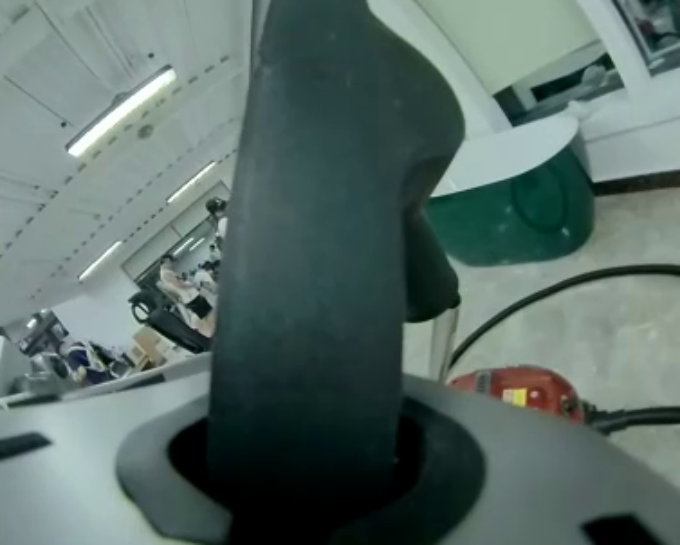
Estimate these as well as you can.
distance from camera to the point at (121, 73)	1.51 metres
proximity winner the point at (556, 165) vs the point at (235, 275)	the point at (235, 275)
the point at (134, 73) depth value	1.62 metres
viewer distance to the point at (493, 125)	1.43 metres
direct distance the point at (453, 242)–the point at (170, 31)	2.82 metres
